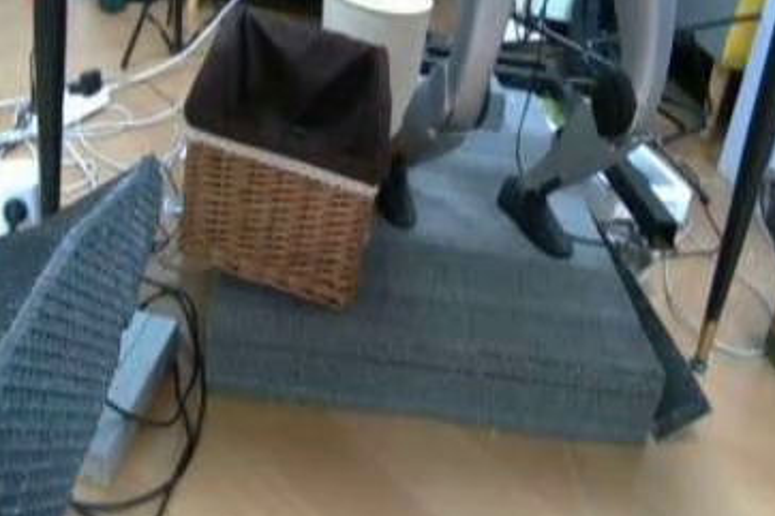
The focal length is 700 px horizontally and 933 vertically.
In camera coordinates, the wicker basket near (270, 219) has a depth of 110.0 cm.
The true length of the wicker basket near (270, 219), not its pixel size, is 28.7 cm.
